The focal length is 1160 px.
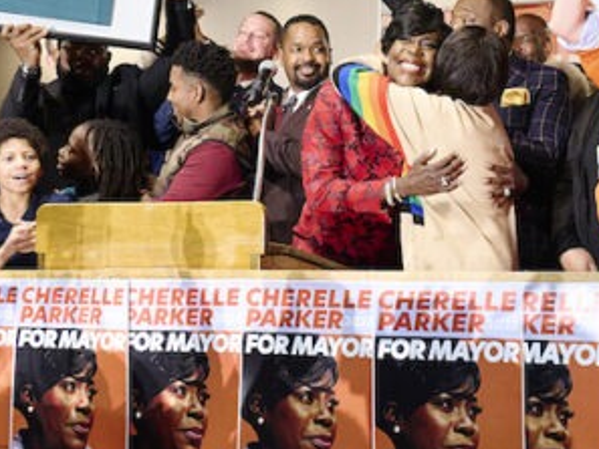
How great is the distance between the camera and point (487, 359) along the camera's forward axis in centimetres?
237

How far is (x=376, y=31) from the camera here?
9792 mm

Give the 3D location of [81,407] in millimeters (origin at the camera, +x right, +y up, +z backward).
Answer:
(-513, -432, -2826)

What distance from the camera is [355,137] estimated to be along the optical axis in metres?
3.46

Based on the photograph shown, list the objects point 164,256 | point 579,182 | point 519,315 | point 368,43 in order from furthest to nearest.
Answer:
1. point 368,43
2. point 579,182
3. point 164,256
4. point 519,315

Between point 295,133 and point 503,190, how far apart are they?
3.30ft

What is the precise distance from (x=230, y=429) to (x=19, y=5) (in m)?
1.26

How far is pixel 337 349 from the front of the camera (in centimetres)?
252

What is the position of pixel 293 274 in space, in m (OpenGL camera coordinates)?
(-0.01, -0.11, -2.61)

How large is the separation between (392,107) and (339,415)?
112 centimetres

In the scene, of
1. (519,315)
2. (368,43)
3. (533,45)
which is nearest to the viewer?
(519,315)

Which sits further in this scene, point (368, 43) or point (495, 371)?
point (368, 43)

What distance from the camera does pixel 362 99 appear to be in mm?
3375

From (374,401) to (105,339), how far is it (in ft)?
2.34

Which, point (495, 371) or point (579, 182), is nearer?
point (495, 371)

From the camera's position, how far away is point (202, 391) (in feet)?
8.75

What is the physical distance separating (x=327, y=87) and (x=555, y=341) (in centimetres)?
144

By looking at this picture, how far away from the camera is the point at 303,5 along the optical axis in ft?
33.3

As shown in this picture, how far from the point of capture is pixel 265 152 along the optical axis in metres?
4.03

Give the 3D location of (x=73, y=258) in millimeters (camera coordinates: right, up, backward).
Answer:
(-586, -86, -3086)

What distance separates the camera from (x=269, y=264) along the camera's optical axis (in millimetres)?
2892

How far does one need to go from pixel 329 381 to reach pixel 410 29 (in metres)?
1.43
